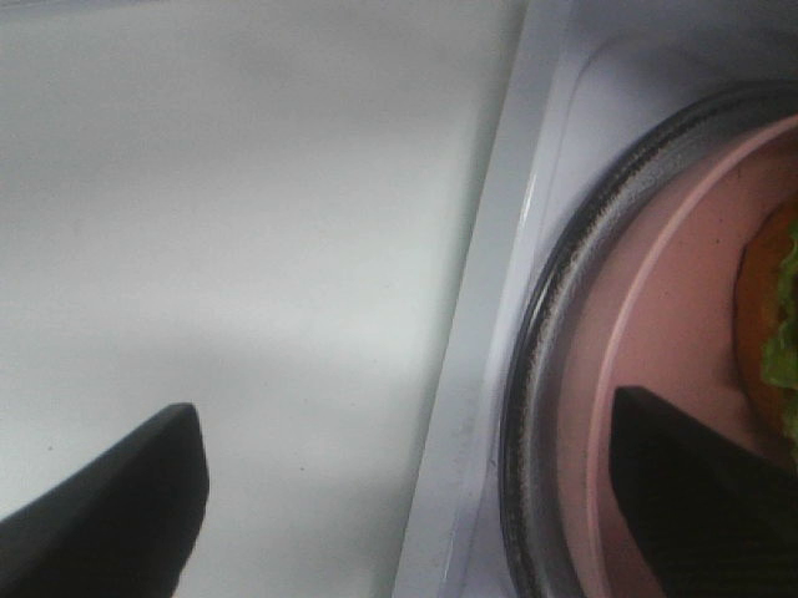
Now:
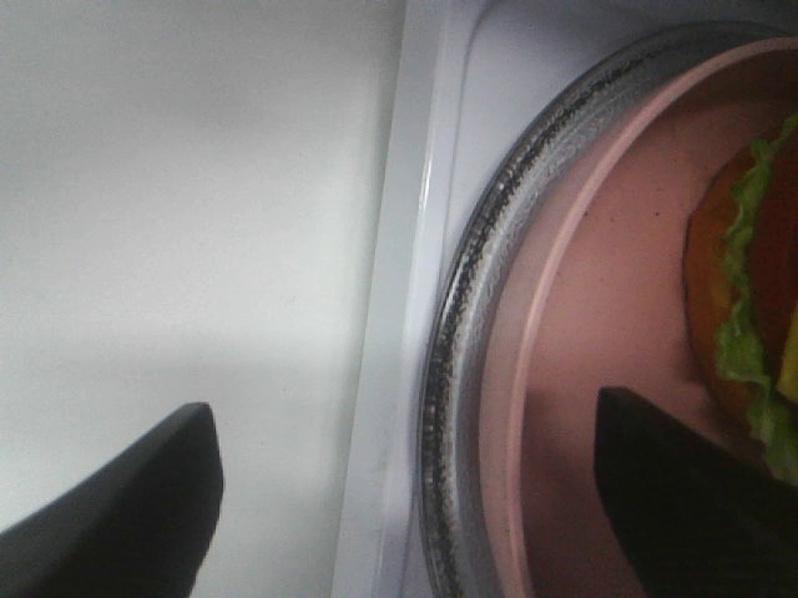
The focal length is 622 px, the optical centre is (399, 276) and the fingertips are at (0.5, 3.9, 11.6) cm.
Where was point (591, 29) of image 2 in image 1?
[679, 77]
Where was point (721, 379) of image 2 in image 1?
[764, 384]
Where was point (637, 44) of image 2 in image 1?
[717, 96]
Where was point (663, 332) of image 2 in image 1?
[711, 345]
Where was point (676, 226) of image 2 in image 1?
[732, 253]
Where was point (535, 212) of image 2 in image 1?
[617, 230]
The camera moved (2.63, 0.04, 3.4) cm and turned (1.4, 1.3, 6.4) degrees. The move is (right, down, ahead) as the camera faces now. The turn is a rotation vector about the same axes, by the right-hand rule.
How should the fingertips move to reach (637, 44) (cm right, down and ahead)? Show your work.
Same point in image 1: (717, 96)
Lens distortion: small
Without the rotation = (717, 96) rotated by (-1.4, -1.3, -6.4) degrees = (676, 81)
Shift in x = 676 - 637 = 39 px
Pixels from centre = 676 - 399 = 277 px
Depth = (focal length * move right - pixels from centre * move ahead) / shift = (622 * 2.63 - 277 * 3.4) / 39 = (1635.86 - 941.8) / 39 = 694.06 / 39 = 17.8 cm
Right of the camera = (x - centre x) * depth / focal length = (637 - 399) * 17.8 / 622 = 6.8 cm
Down from the camera = (y - centre y) * depth / focal length = (44 - 276) * 17.8 / 622 = -6.6 cm
Offset = (right, down, depth) - fingertips = (6.8, -6.6, 17.8) - (0.5, 3.9, 11.6) = (6.3, -10.5, 6.2) cm
Is that point where the fingertips would close? no
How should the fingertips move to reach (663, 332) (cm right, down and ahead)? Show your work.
Same point in image 1: (711, 345)
Lens distortion: small, but there's too little parallax to triangulate reliably
Depth: about 18.9 cm
Right of the camera = (x - centre x) * depth / focal length = (663 - 399) * 18.9 / 622 = 8.0 cm
Down from the camera = (y - centre y) * depth / focal length = (332 - 276) * 18.9 / 622 = 1.7 cm
Offset = (right, down, depth) - fingertips = (8.0, 1.7, 18.9) - (0.5, 3.9, 11.6) = (7.5, -2.2, 7.3) cm
Is that point where the fingertips would close? no
